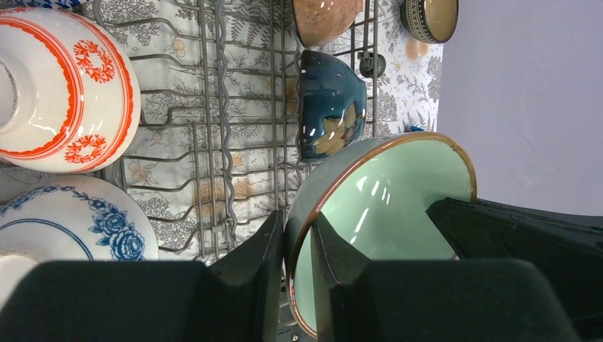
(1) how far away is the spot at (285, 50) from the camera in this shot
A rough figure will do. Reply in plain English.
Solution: Depth: 38 cm.
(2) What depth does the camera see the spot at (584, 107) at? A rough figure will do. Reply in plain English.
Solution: Looks like 51 cm.
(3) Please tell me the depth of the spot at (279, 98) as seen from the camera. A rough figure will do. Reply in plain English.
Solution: Looks like 38 cm.
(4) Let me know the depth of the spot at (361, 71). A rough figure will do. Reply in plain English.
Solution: 38 cm, roughly.
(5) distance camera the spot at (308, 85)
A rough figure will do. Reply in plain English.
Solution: About 29 cm from the camera.
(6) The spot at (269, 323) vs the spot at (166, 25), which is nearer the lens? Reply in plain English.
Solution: Should be the spot at (269, 323).
